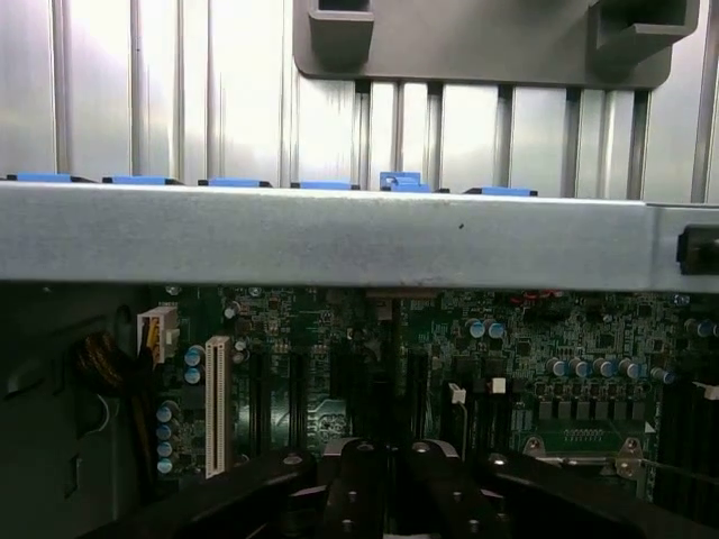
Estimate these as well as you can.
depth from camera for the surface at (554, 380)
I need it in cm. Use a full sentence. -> Looking through the camera, the surface at (554, 380) is about 24.2 centimeters away.
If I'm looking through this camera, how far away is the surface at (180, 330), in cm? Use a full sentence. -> From the viewpoint of this photo, the surface at (180, 330) is 22.8 centimeters away.
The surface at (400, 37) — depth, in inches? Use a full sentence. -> Seen from the camera, the surface at (400, 37) lies at a depth of 9.3 inches.
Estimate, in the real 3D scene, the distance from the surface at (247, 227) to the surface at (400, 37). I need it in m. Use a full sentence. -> The distance from the surface at (247, 227) to the surface at (400, 37) is 0.203 meters.
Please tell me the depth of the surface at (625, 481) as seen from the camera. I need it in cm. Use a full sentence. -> From where the picture was taken, the surface at (625, 481) is about 24.7 centimeters away.
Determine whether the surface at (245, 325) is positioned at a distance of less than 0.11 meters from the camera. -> No.
